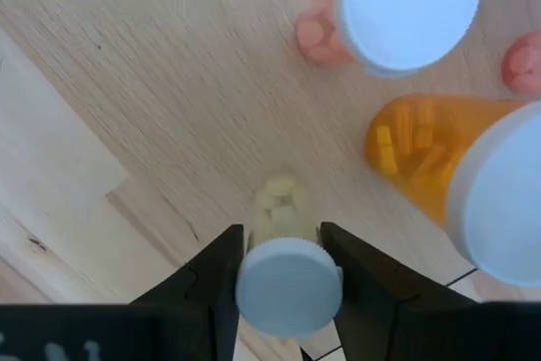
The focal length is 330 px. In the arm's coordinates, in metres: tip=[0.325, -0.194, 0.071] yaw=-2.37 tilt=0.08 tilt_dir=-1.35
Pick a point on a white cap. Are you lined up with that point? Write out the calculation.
White cap: at (289, 284)
Going straight down, the gripper lands at: (276, 236)
Offset right in the picture ≈ -0.001 m
Offset up in the picture ≈ 0.004 m
Picture right, in the arm's axes = (cos(yaw), sin(yaw)) = (cos(-2.37), sin(-2.37)) = (-0.717, -0.697)
Picture up, in the arm's axes = (-sin(yaw), cos(yaw)) = (0.697, -0.717)
Move = offset right * picture right + offset up * picture up = -0.001 * (-0.717, -0.697) + 0.004 * (0.697, -0.717) = (0.004, -0.002) m
Goal = tip + move = (0.325, -0.194) + (0.004, -0.002) = (0.329, -0.196) m
Distance to move = sqrt(0.004^2 + (-0.002)^2) = 0.004 m
Lined up (within 0.02 m)? 0.004 < 0.02, so yes
